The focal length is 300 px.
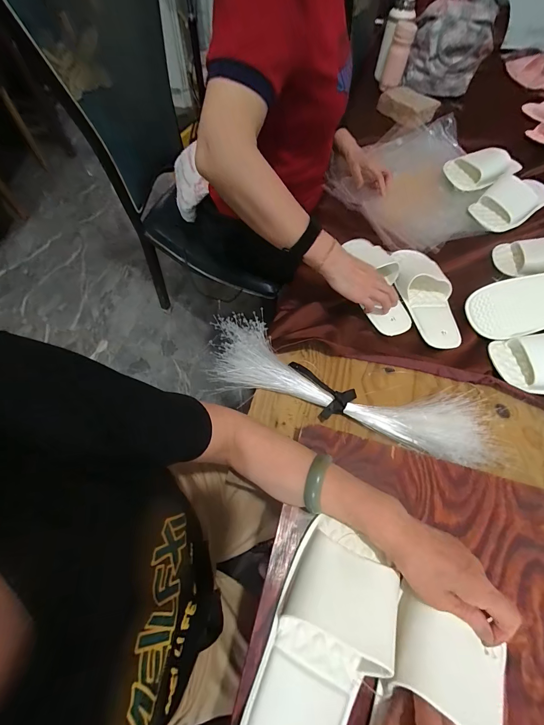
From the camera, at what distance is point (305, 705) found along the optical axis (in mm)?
281

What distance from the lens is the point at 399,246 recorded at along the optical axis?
26.33 inches

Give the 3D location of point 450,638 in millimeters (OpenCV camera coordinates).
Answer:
(166, 258, 281)

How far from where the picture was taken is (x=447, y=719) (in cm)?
24.3

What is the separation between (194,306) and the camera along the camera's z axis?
1.266 metres

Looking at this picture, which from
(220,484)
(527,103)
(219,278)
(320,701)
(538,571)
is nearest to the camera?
(320,701)

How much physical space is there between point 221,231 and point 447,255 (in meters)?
0.534

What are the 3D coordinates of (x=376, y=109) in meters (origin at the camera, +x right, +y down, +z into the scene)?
(0.344, -0.831, 0.991)

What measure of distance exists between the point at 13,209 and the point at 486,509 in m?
2.020

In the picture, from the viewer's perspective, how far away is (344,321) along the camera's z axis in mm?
555

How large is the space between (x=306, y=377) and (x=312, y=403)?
0.043 metres

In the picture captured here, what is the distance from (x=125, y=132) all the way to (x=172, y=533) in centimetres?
104.3

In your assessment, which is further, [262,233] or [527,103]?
[527,103]

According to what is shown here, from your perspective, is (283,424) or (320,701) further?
(283,424)

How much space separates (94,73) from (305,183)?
0.532 m

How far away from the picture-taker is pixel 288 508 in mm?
371

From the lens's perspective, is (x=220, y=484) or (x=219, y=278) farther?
(x=219, y=278)

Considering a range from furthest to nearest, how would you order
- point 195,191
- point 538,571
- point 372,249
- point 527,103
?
point 527,103 > point 195,191 > point 372,249 > point 538,571

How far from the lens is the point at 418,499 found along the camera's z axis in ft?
1.251

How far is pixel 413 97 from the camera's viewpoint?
0.985 m

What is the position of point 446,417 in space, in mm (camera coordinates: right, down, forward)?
(274, 86, 475)

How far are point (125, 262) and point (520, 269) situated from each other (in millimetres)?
1510

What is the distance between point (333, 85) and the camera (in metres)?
0.508
